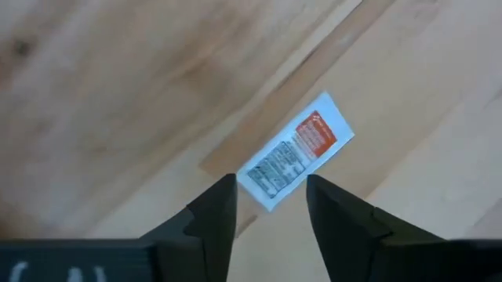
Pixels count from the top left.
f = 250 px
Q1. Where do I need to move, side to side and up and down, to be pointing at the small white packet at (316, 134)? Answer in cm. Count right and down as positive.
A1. (2.2, -1.6)

